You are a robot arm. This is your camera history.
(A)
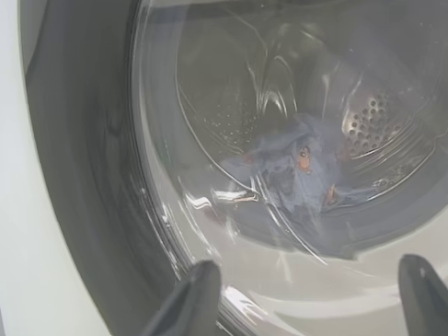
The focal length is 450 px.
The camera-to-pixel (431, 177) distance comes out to 16.2 inches.
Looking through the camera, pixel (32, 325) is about 20.3 inches away.
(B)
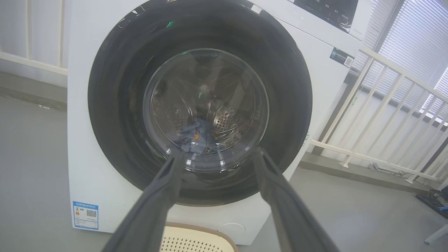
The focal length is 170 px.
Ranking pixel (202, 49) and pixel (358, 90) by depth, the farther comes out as pixel (358, 90).
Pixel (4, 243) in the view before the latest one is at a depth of 18.5 inches.
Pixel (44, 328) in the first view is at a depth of 20.4 inches.
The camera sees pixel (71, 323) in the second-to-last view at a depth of 20.1 inches.
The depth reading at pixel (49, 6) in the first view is 13.0 inches.
